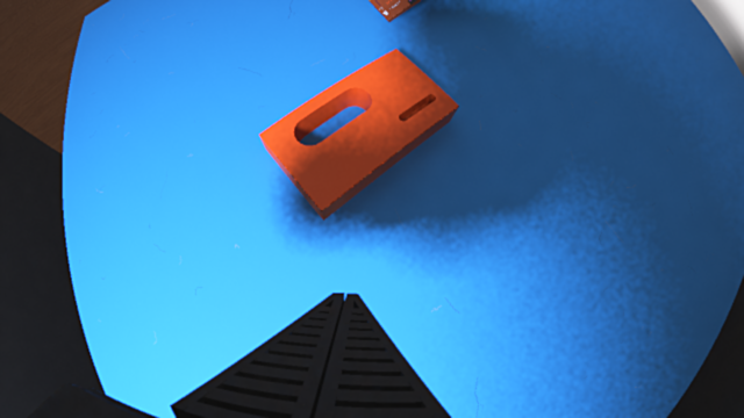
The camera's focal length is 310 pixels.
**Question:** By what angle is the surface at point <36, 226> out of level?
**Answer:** 90°

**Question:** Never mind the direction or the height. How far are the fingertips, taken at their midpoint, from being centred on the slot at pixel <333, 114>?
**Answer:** 0.111 meters

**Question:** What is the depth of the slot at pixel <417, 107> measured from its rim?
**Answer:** 0.011 meters

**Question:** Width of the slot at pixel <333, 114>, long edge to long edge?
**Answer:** 0.021 meters

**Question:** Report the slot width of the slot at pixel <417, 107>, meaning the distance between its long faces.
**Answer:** 0.006 meters

